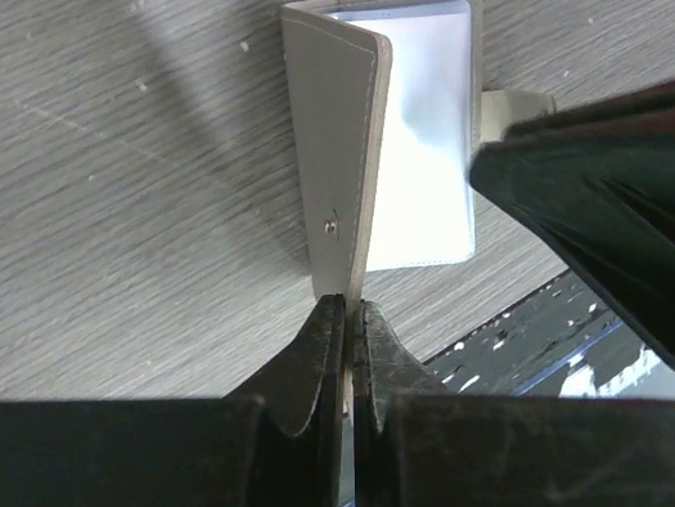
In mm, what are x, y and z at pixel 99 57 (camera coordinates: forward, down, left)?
(162, -57, 69)

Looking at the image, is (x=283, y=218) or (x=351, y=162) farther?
(x=283, y=218)

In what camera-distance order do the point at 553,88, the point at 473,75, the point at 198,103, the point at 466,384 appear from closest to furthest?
the point at 198,103 < the point at 473,75 < the point at 553,88 < the point at 466,384

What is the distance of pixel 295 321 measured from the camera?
0.766 ft

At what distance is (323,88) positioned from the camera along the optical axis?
0.143 meters

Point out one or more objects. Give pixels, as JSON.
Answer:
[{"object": "pale blue clear sleeve panel", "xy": [427, 147]}]

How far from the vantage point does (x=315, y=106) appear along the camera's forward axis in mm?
152

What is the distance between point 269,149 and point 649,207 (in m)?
0.122

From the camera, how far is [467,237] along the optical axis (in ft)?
0.747

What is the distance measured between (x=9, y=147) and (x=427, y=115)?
0.448 feet

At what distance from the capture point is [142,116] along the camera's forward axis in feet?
0.570

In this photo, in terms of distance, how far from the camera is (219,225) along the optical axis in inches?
7.91

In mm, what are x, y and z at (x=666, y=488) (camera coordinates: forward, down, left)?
(30, 13, -18)

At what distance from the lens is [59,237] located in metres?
0.179

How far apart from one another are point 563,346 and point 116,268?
25.3 cm

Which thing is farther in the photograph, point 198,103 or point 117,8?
point 198,103

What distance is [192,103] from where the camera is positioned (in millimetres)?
179

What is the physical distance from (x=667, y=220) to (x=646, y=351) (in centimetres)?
27.9
